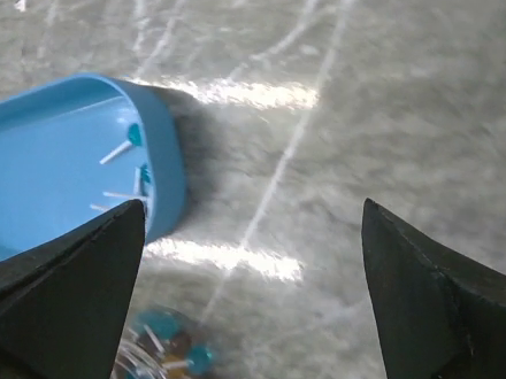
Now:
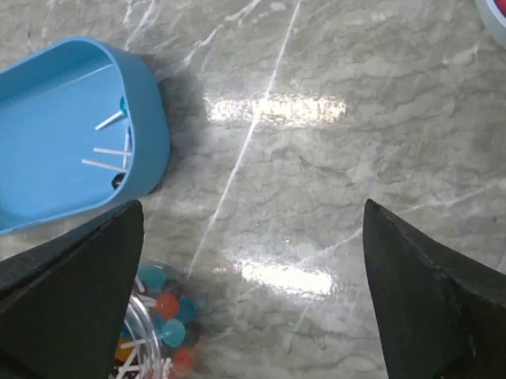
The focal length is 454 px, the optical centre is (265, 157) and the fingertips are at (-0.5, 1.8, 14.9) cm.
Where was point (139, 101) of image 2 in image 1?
[154, 139]
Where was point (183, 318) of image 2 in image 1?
[195, 368]
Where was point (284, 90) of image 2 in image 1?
[313, 140]
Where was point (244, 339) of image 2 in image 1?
out of view
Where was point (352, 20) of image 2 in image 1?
[390, 73]
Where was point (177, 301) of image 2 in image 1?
[189, 350]
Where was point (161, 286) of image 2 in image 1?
[172, 336]
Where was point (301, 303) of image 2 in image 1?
[323, 360]
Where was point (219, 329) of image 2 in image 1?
out of view
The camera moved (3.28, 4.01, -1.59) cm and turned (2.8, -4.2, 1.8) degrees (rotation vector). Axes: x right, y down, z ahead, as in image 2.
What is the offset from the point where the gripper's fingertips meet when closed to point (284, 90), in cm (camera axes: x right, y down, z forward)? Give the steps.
In image 1: (313, 140)
Lens distortion: small
With the camera's turn undone = (313, 140) rotated by (-2.8, 4.2, -1.8) degrees = (347, 160)
Disparity in y = 160 - 90 = 70 px
Pixels from centre = 160 - 157 = 3 px
Depth = (focal length × move down - pixels from centre × move ahead) / disparity = (454 × 4.01 - 3 × (-1.59)) / 70 = (1820.54 - (-4.77)) / 70 = 1825.31 / 70 = 26.1 cm
Right of the camera = (x - centre x) × depth / focal length = (284 - 265) × 26.1 / 454 = 1.1 cm
Down from the camera = (y - centre y) × depth / focal length = (90 - 157) × 26.1 / 454 = -3.9 cm
Offset = (right, down, depth) - fingertips = (1.1, -3.9, 26.1) - (-0.5, 1.8, 14.9) = (1.6, -5.7, 11.2) cm
If I closed now, would that point be between the fingertips? no
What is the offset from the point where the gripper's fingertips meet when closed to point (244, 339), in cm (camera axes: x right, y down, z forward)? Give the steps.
In image 1: out of view, so can't triangulate
Estimated depth ≈ 27.1 cm
Right of the camera = (x - centre x) × depth / focal length = (244 - 265) × 27.1 / 454 = -1.3 cm
Down from the camera = (y - centre y) × depth / focal length = (339 - 157) × 27.1 / 454 = 10.9 cm
Offset = (right, down, depth) - fingertips = (-1.3, 10.9, 27.1) - (-0.5, 1.8, 14.9) = (-0.8, 9.1, 12.2) cm
If I closed now, would that point be between the fingertips? no
